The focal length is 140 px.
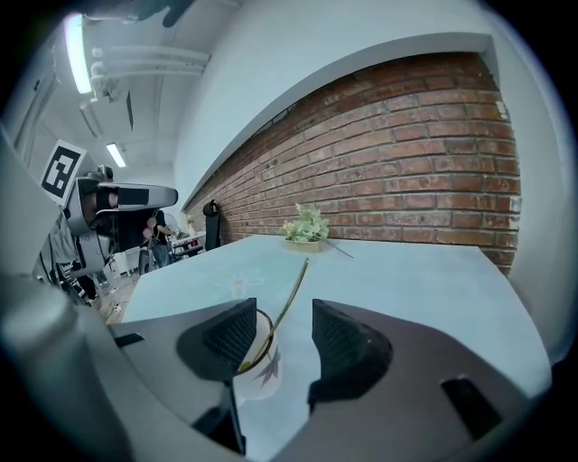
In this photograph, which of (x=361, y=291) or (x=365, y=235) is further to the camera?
(x=365, y=235)

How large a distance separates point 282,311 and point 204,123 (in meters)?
1.618

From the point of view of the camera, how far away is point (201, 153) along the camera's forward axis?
1.157m

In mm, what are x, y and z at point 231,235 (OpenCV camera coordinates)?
(-596, 37, 1396)

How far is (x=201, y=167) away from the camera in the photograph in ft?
4.012

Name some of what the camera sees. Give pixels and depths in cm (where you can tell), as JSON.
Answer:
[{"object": "worktop", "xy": [406, 271], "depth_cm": 26.2}, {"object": "spoon", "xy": [293, 294], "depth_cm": 28.4}, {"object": "cup", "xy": [256, 368]}]

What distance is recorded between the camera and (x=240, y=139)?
0.745 metres

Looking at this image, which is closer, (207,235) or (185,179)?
(207,235)

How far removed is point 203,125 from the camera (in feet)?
3.303

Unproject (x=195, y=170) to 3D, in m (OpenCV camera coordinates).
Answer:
(-1.140, -0.765, 1.421)

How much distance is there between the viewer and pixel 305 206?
66.6 cm

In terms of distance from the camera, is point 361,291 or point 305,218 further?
point 305,218

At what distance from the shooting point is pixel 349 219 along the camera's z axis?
53.3 centimetres

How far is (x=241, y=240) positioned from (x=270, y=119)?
2.492ft

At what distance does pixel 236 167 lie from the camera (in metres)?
1.015

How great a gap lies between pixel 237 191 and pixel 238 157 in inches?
11.07

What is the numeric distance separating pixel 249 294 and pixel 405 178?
59.0 centimetres

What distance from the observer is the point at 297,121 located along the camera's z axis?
0.555 meters
